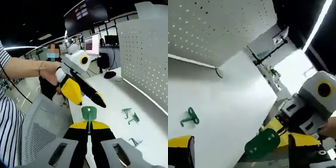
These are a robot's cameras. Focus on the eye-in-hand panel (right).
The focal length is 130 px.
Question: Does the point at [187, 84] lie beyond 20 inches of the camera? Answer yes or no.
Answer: No

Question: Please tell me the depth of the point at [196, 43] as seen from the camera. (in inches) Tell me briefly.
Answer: Roughly 14.4 inches.

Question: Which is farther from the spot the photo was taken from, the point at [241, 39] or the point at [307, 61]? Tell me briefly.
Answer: The point at [307, 61], by depth.

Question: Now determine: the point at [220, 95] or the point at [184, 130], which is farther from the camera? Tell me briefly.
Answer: The point at [220, 95] is farther.

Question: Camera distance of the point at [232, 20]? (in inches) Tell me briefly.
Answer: 14.6 inches or so.

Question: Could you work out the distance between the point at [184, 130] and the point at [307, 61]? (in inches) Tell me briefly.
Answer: Straight line: 213.2 inches.

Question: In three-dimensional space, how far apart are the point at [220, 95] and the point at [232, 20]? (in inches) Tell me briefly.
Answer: Looks like 11.0 inches.

